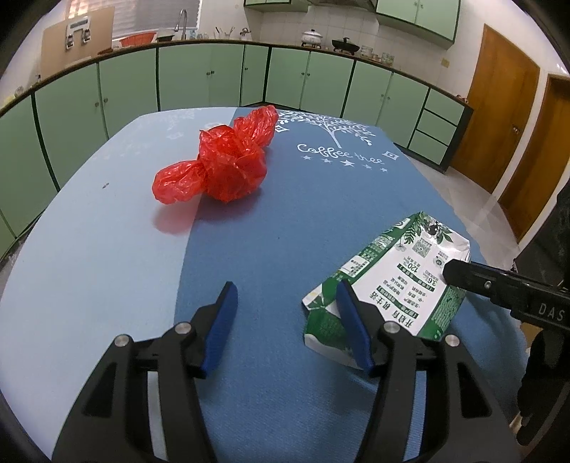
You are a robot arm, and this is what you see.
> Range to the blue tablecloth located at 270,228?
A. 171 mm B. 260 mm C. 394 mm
A.
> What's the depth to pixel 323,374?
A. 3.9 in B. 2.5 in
A.
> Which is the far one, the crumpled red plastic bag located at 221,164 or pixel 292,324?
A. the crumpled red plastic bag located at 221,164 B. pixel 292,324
A.
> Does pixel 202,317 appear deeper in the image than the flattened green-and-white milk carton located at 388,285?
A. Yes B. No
B.
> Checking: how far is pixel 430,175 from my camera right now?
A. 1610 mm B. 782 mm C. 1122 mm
A.
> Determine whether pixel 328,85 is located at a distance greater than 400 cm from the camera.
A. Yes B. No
B.
